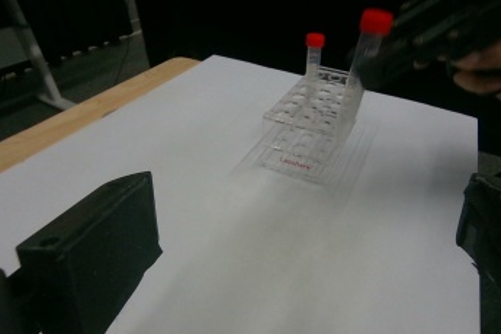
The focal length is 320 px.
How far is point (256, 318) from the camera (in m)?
0.25
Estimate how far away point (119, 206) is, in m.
0.07
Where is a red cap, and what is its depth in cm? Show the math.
Location: (376, 19)
Edges: (362, 19), (391, 22)
Size in pixels = sqrt((391 - 362)^2 + (22 - 19)^2) = 29 px
Real size ≈ 2.0 cm
Depth = focal length * real size / size in pixels = 320 * 2.0 / 29 = 22.1 cm
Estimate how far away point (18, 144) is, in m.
0.43
